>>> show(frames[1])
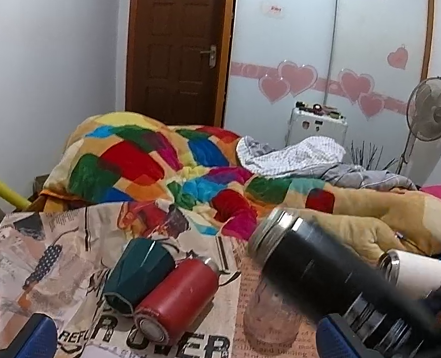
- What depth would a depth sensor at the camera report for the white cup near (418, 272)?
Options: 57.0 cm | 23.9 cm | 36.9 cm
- 36.9 cm
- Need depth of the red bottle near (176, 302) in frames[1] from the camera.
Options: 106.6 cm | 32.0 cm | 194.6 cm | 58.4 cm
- 32.0 cm
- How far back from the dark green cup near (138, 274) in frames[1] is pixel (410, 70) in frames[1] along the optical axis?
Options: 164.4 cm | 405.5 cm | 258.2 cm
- 164.4 cm
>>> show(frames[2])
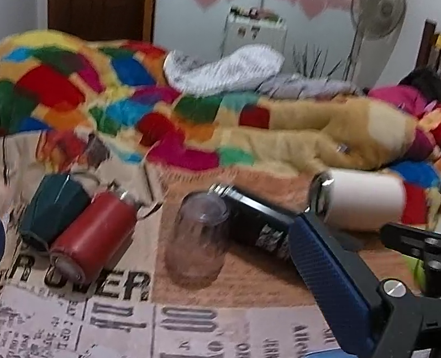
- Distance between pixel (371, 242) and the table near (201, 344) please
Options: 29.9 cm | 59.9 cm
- 29.9 cm
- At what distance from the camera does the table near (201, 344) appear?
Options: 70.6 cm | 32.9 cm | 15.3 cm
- 32.9 cm
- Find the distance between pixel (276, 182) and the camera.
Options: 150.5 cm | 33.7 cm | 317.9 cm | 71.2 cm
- 71.2 cm
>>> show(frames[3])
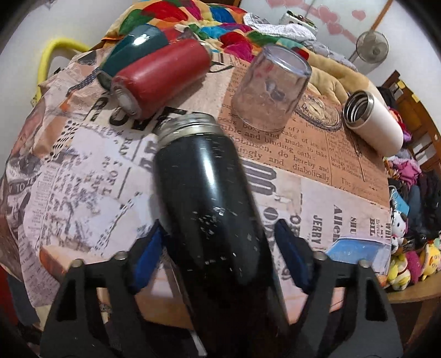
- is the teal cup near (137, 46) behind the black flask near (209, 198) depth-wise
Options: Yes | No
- Yes
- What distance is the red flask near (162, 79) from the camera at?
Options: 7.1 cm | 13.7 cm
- 13.7 cm
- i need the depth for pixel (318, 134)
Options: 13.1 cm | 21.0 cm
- 21.0 cm
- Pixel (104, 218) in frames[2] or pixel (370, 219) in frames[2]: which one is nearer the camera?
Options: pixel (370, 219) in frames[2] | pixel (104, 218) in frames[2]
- pixel (104, 218) in frames[2]
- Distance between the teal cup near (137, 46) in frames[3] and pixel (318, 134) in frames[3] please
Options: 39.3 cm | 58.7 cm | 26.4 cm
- 26.4 cm
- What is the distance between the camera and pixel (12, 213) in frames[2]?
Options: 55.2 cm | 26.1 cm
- 55.2 cm
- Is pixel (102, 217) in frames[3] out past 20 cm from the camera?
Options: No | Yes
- No
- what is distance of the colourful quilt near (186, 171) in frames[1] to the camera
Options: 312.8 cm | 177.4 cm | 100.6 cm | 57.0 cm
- 100.6 cm
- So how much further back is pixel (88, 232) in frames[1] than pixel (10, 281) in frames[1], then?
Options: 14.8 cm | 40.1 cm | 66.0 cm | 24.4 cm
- 24.4 cm
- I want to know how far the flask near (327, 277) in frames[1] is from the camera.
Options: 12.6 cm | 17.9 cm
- 17.9 cm
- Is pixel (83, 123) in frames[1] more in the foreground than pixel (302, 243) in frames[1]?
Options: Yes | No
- No
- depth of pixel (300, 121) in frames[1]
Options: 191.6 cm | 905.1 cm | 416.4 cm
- 191.6 cm
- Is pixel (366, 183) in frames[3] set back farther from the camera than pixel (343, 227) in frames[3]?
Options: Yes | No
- Yes
